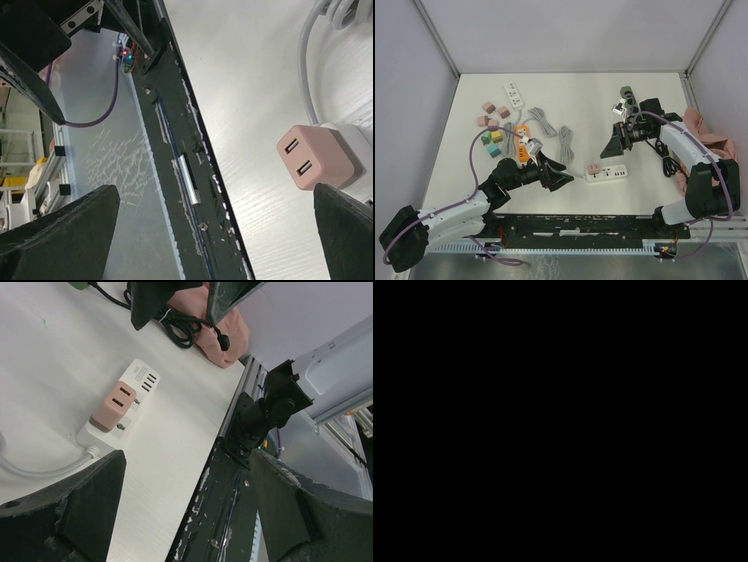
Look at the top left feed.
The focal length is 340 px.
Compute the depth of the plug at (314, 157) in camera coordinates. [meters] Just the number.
0.203
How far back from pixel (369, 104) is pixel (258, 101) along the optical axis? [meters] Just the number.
0.099
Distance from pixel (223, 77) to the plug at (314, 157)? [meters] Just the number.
0.214
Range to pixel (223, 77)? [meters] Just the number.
0.397
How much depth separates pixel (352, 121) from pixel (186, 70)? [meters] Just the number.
0.202
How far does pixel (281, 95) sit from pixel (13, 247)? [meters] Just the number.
0.283
